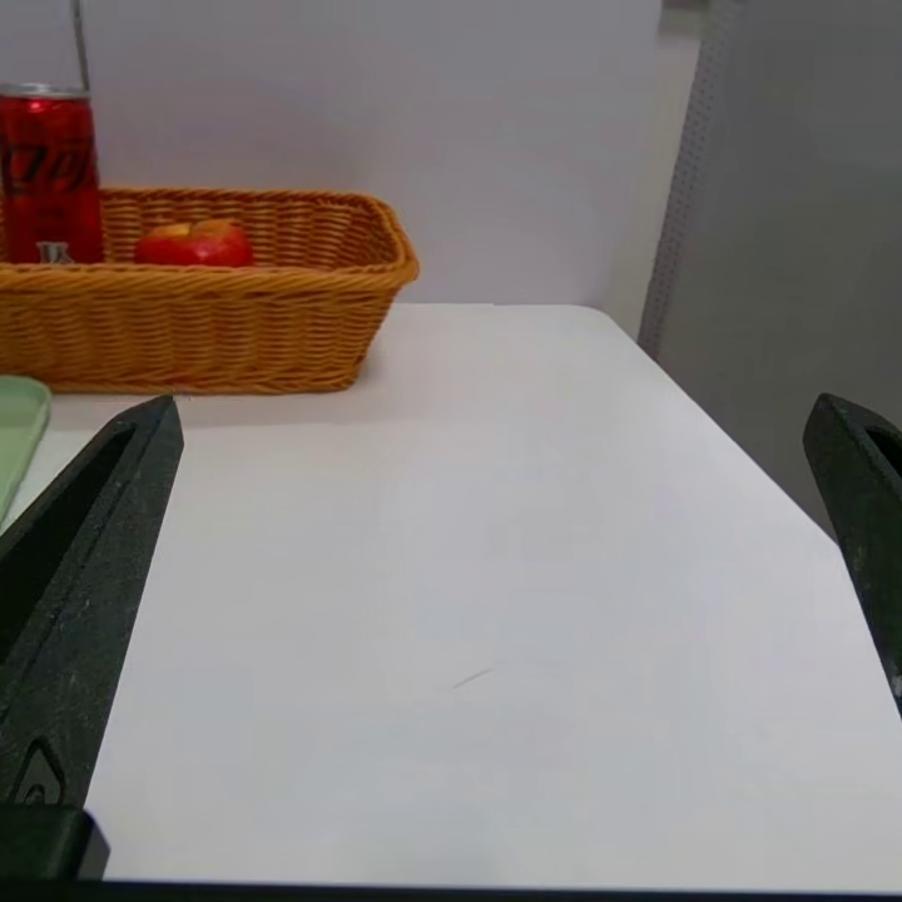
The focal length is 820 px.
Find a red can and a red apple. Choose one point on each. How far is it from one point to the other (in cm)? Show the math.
Red can: at (43, 123), depth ≈ 45.3 cm
Red apple: at (204, 242), depth ≈ 49.8 cm
Difference across the image ≈ 9.7 cm
Depth difference = 49.8 − 45.3 = 4.5 cm
Total distance = √(difference across the image² + depth difference²) = √(9.7² + 4.5²) = 10.7 cm
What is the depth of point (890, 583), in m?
0.096
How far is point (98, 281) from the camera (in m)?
0.418
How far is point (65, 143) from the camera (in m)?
0.463
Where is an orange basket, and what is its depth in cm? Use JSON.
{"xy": [104, 327], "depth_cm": 45.1}
